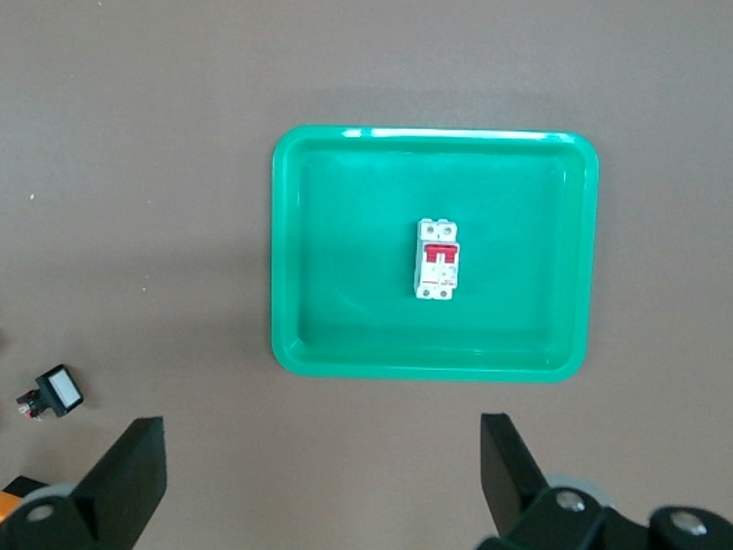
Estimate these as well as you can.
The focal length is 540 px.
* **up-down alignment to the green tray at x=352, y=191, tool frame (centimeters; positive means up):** 5.2
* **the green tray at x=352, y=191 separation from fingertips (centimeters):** 42.6
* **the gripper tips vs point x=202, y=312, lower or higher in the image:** lower
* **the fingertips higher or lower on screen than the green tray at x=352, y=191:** lower
